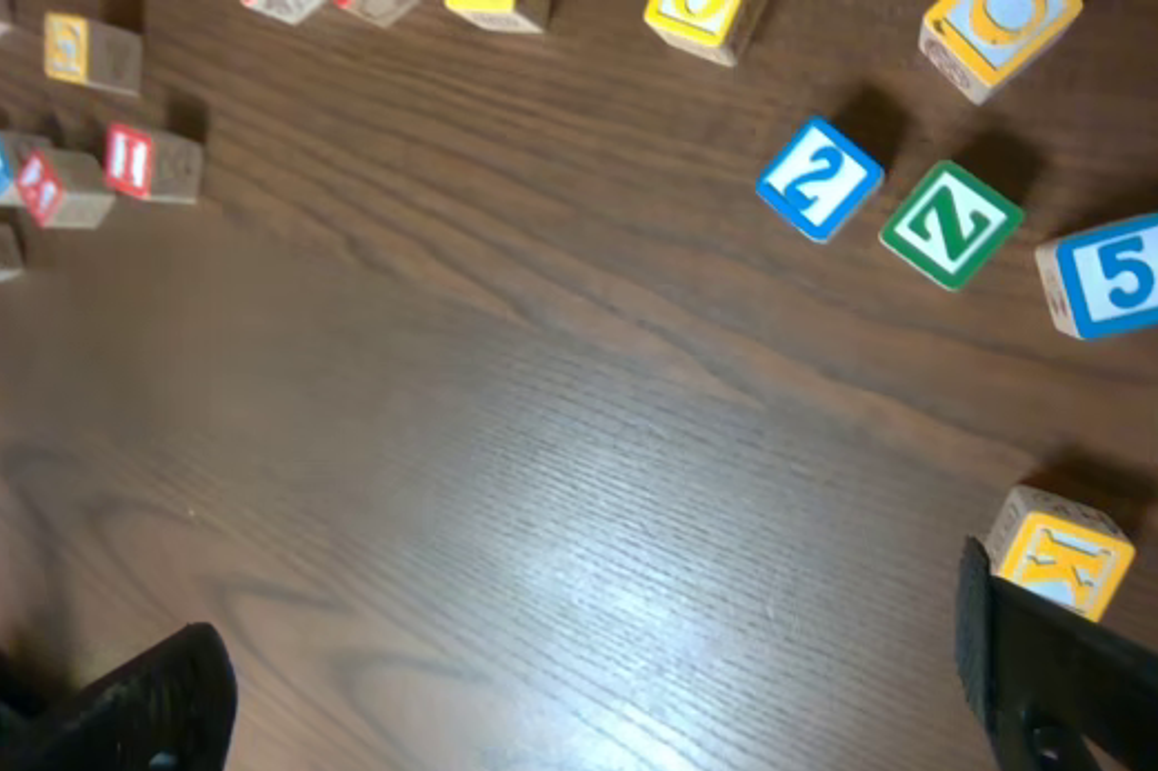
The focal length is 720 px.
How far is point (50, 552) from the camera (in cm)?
48.5
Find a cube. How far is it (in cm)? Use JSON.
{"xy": [823, 178], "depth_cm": 23.2}
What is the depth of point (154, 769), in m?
0.083
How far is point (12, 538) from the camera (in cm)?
49.9
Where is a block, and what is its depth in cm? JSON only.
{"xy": [956, 221], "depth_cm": 21.9}
